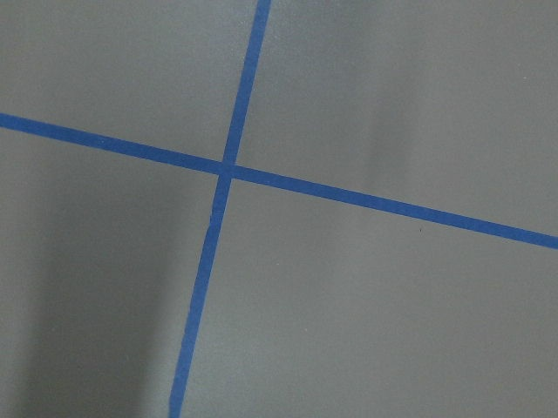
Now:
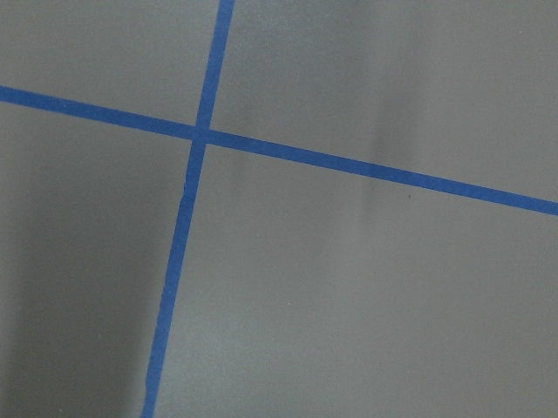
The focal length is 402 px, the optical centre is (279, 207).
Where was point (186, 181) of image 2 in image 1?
[212, 213]
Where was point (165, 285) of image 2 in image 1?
[190, 310]
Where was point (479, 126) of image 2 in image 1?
[484, 165]
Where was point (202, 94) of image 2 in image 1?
[229, 133]
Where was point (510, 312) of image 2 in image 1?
[512, 339]
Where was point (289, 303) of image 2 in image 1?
[305, 329]
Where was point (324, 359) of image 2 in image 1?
[338, 382]
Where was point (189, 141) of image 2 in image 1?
[216, 176]
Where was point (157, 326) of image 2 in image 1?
[181, 348]
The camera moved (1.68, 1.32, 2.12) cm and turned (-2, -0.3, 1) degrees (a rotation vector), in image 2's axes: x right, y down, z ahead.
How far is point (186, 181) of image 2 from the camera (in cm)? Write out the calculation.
In image 1: (212, 213)
Lens distortion: small
With the camera's turn undone = (212, 213) rotated by (2, 0.3, -1) degrees = (214, 200)
Shift in x = 214 - 186 = 28 px
Pixels from centre = 214 - 279 = -65 px
Depth = (focal length * move right - pixels from centre * move ahead) / shift = (402 * 1.68 - (-65) * 2.12) / 28 = (675.36 - (-137.8)) / 28 = 813.16 / 28 = 29.0 cm
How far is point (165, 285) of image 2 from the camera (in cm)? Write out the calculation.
In image 1: (190, 310)
Lens distortion: small
With the camera's turn undone = (190, 310) rotated by (2, 0.3, -1) degrees = (195, 297)
Shift in x = 195 - 165 = 30 px
Pixels from centre = 195 - 279 = -84 px
Depth = (focal length * move right - pixels from centre * move ahead) / shift = (402 * 1.68 - (-84) * 2.12) / 30 = (675.36 - (-178.08)) / 30 = 853.44 / 30 = 28.4 cm
